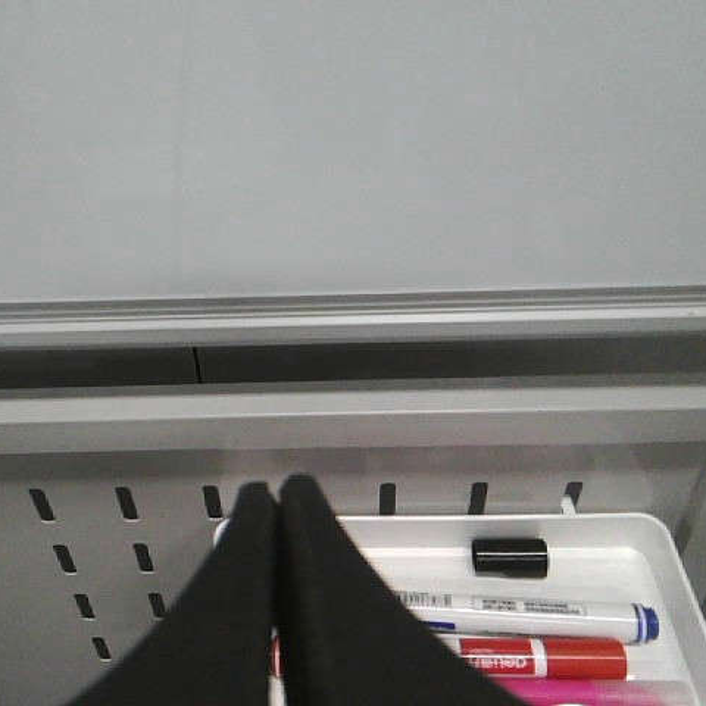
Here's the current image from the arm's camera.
Starting at the middle of the photo, does the path to the whiteboard at (247, 146) head towards or away from the left border?
(A) away from
(B) towards
(B)
When adding a border on one side to centre the blue-capped marker at (540, 617), which side is left without a border, right or left?
(A) left
(B) right
(A)
Which side edge, right or left, would the white tray at (672, 590) leave the frame through if it took the shortest horizontal path out?
(A) right
(B) left
(A)
Which way, right or left, is the correct direction to pan the camera to centre the white tray at (672, 590)?
(A) right
(B) left
(A)
Relative to the blue-capped marker at (540, 617), does the gripper go toward or away from it when sliding slightly left in the camera's view?
(A) toward
(B) away from
(B)
